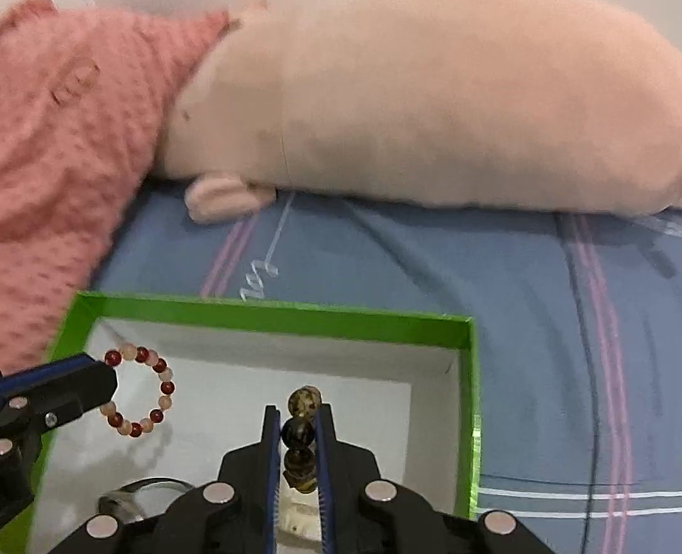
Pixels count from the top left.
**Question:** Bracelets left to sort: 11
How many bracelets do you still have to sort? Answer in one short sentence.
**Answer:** I still have 11 bracelets to sort.

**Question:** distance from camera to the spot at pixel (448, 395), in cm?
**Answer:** 24.5

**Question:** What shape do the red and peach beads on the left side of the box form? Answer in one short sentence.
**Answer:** They form a ring.

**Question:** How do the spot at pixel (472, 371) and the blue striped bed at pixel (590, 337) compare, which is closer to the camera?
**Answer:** spot at pixel (472, 371)

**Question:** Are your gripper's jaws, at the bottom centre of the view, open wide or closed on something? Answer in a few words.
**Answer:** Closed on something.

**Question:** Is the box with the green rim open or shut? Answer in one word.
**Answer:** Open

